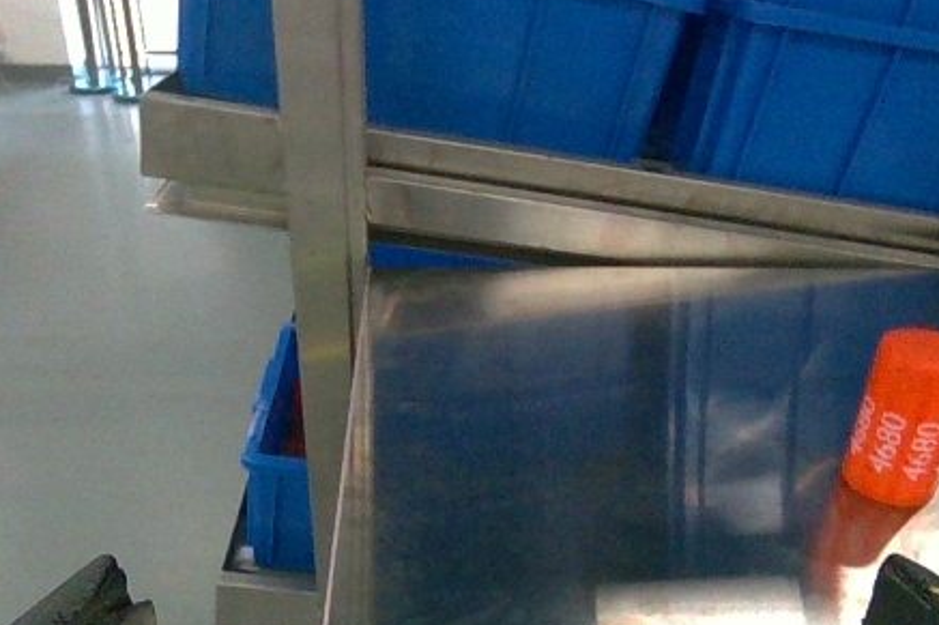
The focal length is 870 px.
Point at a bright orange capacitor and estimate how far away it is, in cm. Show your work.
Location: (922, 376)
Endpoints: (882, 502), (938, 333)
Span in pixels = sqrt((938 - 882)**2 + (502 - 333)**2) = 178 px
Real span ~ 9.2 cm
Distance from the camera = focal length * real span / span in pixels = 870 * 9.2 / 178 = 45.0 cm
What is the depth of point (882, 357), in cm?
43.4
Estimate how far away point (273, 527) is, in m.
1.020
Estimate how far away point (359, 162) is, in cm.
69.7
